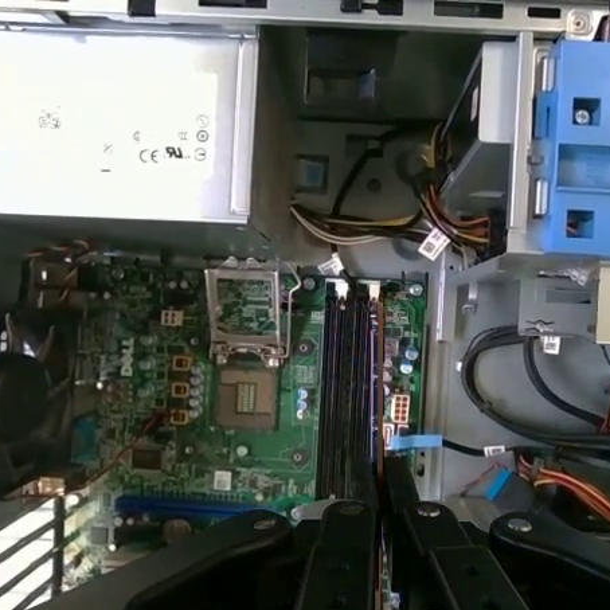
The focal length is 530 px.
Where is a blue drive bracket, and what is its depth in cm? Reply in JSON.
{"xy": [595, 120], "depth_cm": 20.3}
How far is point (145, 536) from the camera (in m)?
0.361
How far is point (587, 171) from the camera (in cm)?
20.6
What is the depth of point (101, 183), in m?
0.219
